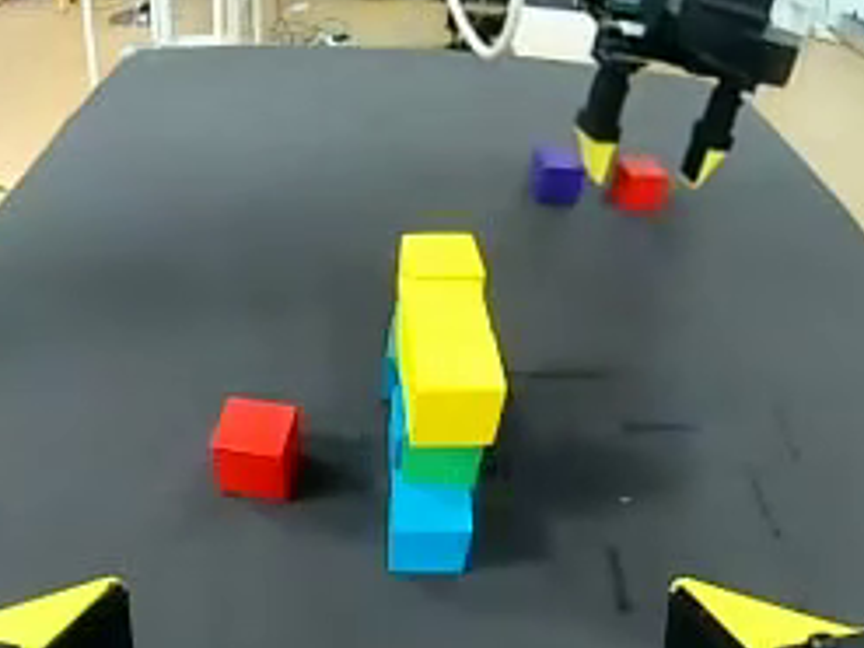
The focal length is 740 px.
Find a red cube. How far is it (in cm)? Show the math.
Position in the image: (257, 436)
Opposite edges: (247, 497), (261, 400)
Apparent span = √((261 - 247)² + (497 - 400)²) = 98 px
True span ≈ 4.2 cm
Depth = focal length × true span / apparent span = 740 × 4.2 / 98 = 31.7 cm
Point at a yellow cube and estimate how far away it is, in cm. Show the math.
Position in the image: (452, 359)
Opposite edges: (400, 364), (501, 364)
Apparent span = 501 - 400 = 101 px
True span ≈ 3.4 cm
Depth = focal length × true span / apparent span = 740 × 3.4 / 101 = 24.9 cm
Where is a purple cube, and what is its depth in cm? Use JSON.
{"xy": [561, 180], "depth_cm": 50.9}
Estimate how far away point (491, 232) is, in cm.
48.2
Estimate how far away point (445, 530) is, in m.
0.269
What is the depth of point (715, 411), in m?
0.369
